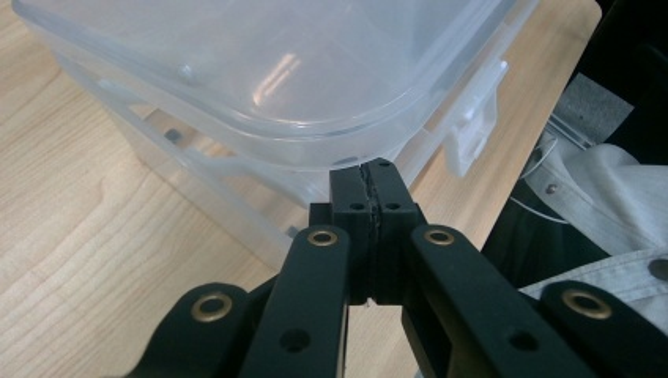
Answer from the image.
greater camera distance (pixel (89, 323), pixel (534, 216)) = pixel (534, 216)
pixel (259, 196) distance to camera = 25.9 cm
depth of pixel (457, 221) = 29.1 cm
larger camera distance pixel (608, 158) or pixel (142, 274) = pixel (608, 158)
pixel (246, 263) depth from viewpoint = 24.0 cm
